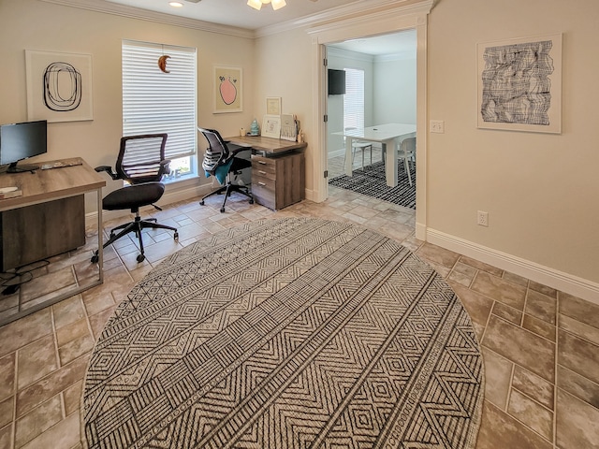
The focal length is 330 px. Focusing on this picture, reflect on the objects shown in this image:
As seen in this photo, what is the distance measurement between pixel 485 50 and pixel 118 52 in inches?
149

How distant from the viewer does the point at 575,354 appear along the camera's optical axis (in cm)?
188

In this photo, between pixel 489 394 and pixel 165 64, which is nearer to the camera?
pixel 489 394

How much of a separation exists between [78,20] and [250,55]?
91.4 inches

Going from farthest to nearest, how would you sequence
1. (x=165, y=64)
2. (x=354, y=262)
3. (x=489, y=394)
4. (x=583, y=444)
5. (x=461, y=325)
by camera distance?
(x=165, y=64) > (x=354, y=262) > (x=461, y=325) > (x=489, y=394) > (x=583, y=444)

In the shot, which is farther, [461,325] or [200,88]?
[200,88]

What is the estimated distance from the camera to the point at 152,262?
118 inches

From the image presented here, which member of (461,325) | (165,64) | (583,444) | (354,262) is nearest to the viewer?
(583,444)

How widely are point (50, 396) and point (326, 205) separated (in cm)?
355

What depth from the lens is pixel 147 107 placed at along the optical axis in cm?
417

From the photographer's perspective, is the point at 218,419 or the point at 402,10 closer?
the point at 218,419

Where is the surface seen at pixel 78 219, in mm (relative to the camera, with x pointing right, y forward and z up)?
(-2136, 3143, 50)

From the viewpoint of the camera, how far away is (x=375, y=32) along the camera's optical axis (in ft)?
11.4

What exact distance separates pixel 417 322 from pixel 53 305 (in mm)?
2570

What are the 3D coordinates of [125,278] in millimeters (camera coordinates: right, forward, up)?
(-1459, 2736, -452)

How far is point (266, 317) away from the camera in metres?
2.21

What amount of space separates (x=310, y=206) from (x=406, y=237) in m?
1.48

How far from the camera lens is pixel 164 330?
208 centimetres

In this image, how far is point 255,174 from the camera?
4555 mm

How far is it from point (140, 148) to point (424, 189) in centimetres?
300

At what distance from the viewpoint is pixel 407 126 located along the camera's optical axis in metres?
6.71

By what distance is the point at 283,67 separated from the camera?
184 inches

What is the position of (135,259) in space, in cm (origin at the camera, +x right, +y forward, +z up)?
(-154, 305, -33)
